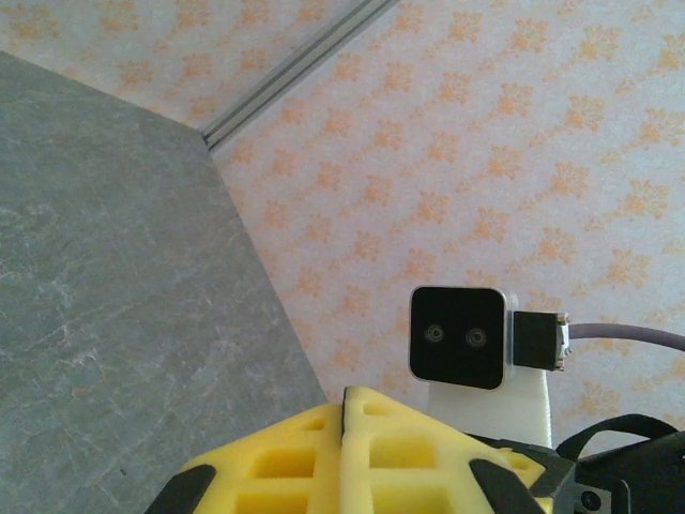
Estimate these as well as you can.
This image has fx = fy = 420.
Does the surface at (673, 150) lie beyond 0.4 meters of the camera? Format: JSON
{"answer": true}
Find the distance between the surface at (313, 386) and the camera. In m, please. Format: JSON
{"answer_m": 0.648}
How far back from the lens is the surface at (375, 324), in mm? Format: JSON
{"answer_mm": 699}
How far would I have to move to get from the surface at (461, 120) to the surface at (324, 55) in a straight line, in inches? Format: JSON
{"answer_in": 10.5}
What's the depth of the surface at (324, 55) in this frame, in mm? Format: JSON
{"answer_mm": 725}
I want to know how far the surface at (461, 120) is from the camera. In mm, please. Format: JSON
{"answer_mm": 647}
